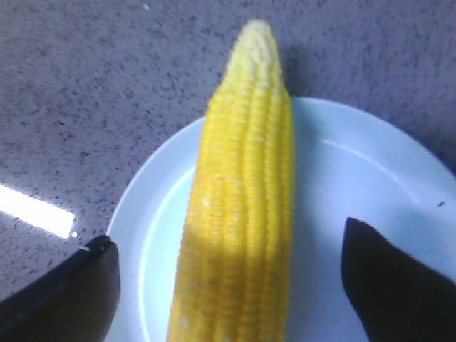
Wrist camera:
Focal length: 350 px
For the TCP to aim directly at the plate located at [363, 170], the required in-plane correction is 6.2 centimetres right and 0.9 centimetres up.
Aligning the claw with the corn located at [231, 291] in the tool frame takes 0.1 centimetres left and 1.8 centimetres down.
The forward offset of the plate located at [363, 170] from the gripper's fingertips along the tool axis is 5.7 centimetres.
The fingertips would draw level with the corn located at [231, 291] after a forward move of 0.5 centimetres.
